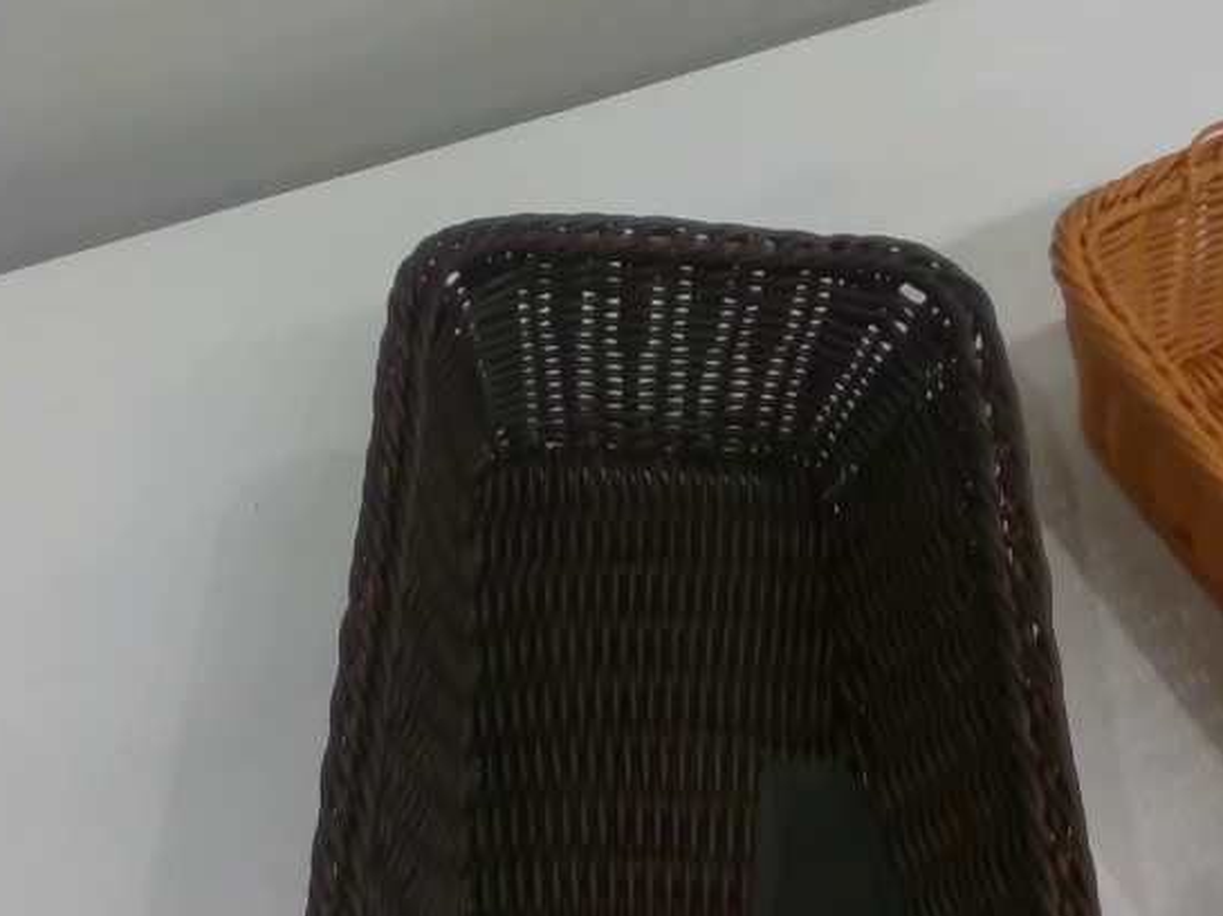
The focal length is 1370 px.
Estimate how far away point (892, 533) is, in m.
0.495
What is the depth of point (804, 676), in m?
0.502
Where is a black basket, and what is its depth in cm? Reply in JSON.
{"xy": [678, 564], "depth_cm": 52.4}
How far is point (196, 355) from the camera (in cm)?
58.3
